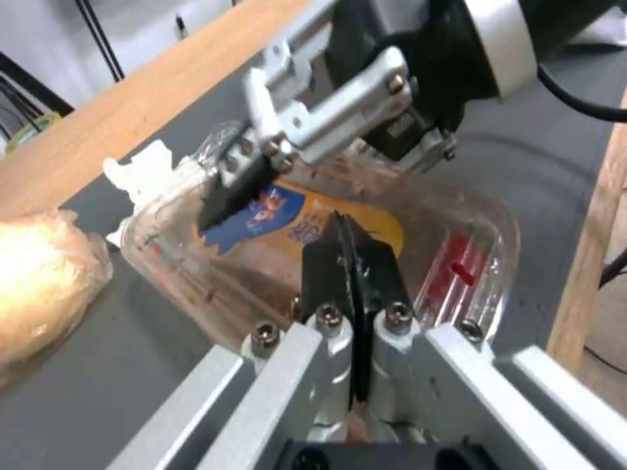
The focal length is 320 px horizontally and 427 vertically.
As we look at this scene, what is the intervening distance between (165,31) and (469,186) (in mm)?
3317

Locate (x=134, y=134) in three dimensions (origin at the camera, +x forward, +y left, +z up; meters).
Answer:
(0.388, 0.221, 0.095)

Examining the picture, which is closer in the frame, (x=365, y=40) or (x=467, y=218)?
(x=365, y=40)

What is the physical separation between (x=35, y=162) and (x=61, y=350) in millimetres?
337

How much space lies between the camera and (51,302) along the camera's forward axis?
0.190 m

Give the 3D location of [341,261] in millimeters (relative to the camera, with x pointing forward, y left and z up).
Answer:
(110, -10, -7)

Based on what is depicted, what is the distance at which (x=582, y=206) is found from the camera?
17.0cm

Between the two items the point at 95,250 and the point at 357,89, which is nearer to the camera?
the point at 357,89

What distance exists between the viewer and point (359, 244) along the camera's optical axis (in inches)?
4.63

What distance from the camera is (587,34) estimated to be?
242 millimetres

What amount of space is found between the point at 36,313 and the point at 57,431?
0.056m

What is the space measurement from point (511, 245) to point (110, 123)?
0.487 metres

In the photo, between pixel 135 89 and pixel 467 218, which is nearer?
pixel 467 218

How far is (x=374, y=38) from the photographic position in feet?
0.348

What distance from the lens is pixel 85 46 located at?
239.0 centimetres

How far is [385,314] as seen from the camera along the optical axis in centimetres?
8.9

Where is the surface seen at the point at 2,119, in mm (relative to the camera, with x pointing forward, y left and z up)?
(2085, 2077, 583)

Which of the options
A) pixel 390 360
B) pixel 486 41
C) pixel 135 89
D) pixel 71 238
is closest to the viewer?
pixel 390 360

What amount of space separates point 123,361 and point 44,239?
3.20 inches

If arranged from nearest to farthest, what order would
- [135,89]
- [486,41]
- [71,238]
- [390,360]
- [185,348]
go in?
1. [390,360]
2. [486,41]
3. [185,348]
4. [71,238]
5. [135,89]

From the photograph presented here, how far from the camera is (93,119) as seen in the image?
1.529ft

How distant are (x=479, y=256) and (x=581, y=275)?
0.044 meters

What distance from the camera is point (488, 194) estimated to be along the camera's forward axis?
19.0cm
